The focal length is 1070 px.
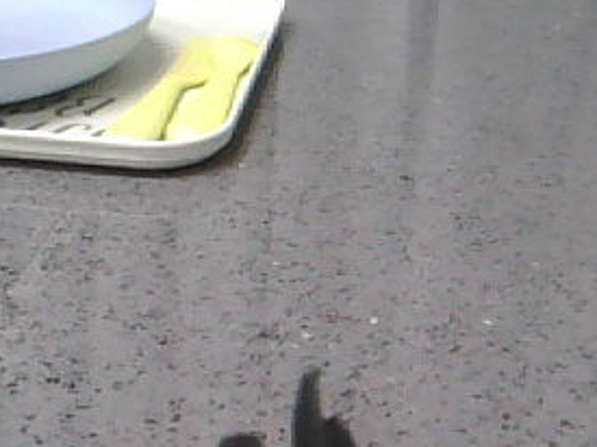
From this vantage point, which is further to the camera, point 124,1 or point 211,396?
point 124,1

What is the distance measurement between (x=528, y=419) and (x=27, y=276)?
0.528 feet

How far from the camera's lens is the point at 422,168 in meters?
0.434

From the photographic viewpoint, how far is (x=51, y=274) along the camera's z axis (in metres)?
0.340

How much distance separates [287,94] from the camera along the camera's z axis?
51.3 centimetres

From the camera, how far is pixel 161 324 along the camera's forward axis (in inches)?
12.40

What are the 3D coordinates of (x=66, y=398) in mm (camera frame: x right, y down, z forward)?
(-61, 46, 280)

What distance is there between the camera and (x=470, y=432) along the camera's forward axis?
0.902 feet

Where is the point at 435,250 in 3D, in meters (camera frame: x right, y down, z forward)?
(0.047, 0.009, 0.368)

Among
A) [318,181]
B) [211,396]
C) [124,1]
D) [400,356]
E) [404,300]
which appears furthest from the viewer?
[124,1]

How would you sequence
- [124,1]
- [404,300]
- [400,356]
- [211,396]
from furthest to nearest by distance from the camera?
[124,1]
[404,300]
[400,356]
[211,396]

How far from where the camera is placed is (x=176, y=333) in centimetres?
31.2

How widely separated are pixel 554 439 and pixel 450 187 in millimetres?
161

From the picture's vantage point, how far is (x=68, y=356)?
297mm

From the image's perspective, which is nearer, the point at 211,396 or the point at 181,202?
the point at 211,396

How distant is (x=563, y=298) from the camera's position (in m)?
0.341

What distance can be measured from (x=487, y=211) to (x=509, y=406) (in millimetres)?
126

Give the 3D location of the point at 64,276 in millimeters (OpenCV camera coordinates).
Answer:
(-75, 17, 339)

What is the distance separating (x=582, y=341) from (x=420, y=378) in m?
0.056

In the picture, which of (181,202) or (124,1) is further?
(124,1)

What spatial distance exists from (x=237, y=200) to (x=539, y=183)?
0.121 metres

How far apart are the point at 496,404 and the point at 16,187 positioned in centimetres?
20.5

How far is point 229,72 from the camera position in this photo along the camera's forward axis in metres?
0.513
